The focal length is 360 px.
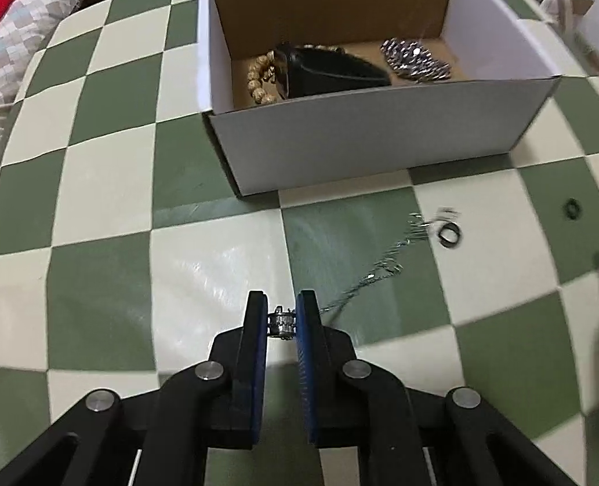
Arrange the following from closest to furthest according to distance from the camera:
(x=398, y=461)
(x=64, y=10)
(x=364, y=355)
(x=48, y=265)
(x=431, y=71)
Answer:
1. (x=398, y=461)
2. (x=364, y=355)
3. (x=48, y=265)
4. (x=431, y=71)
5. (x=64, y=10)

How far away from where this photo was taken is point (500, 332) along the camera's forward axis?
166mm

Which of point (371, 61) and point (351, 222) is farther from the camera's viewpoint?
point (371, 61)

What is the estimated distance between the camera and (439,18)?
0.22m

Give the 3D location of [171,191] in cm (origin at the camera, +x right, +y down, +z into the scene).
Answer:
(-7.6, -3.0, 20.3)

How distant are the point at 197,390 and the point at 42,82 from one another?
1.129 feet

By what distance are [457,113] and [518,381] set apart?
145 mm

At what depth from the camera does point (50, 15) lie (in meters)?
0.34

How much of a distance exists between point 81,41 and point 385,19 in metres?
0.30

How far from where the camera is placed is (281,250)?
188 millimetres

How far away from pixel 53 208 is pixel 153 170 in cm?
8.1

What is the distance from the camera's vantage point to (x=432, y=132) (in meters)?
0.17

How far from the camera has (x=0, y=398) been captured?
15.6 cm

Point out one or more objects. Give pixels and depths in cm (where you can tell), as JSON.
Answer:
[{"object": "black ring", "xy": [449, 236]}, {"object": "heavy silver chain", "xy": [416, 62]}, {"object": "thin silver chain", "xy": [384, 264]}, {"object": "white cardboard box", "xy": [369, 131], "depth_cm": 16.0}]

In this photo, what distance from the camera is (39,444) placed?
1.76 inches

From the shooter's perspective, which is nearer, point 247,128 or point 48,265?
point 247,128

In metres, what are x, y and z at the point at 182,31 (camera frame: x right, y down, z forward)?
(-0.100, -0.183, 0.258)

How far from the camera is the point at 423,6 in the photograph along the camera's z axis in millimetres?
211
